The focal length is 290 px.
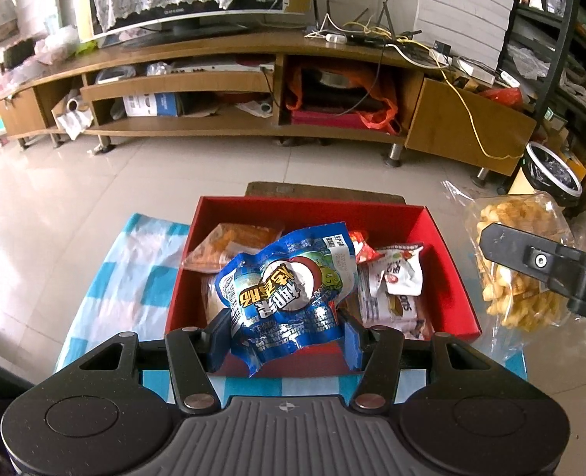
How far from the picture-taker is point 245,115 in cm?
89.6

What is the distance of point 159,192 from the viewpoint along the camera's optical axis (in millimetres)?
815

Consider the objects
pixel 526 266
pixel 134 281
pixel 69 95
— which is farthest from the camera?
pixel 69 95

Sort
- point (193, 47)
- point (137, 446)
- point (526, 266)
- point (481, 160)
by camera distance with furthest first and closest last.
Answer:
point (481, 160)
point (193, 47)
point (526, 266)
point (137, 446)

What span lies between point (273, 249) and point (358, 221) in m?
0.223

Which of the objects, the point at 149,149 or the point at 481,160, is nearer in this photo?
the point at 481,160

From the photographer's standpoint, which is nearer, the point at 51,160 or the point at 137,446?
the point at 137,446

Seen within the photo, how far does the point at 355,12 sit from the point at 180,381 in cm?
119.4

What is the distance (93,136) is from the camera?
3.361ft

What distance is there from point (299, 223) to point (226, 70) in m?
0.596

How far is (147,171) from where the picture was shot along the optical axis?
881 mm

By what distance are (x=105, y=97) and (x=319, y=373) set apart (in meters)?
1.024

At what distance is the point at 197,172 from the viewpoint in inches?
34.62

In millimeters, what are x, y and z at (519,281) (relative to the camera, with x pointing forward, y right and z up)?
(108, 110, -20)

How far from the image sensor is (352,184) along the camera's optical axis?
880mm

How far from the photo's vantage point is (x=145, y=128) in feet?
2.789

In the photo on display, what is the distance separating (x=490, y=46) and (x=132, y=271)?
1.351 meters

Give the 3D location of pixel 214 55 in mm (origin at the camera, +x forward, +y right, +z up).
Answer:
(727, -232, 553)

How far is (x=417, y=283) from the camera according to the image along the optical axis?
0.872 ft

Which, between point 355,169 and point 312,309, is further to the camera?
point 355,169

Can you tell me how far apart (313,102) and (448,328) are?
2.438 feet

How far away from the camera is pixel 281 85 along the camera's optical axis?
741 mm

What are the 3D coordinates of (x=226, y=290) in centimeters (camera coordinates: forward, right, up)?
(14.0, -3.3, -2.6)
